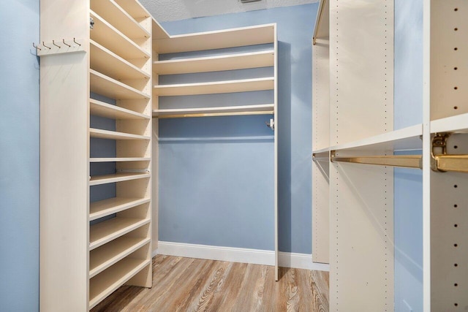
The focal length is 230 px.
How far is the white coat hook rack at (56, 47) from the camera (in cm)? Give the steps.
Endpoints: (34, 48), (85, 43)
Actual size: about 29.1 cm
Size in pixels = sqrt((85 - 34)^2 + (48 - 43)^2) = 51 px
Depth = focal length * actual size / size in pixels = 230 * 29.1 / 51 = 131.2 cm
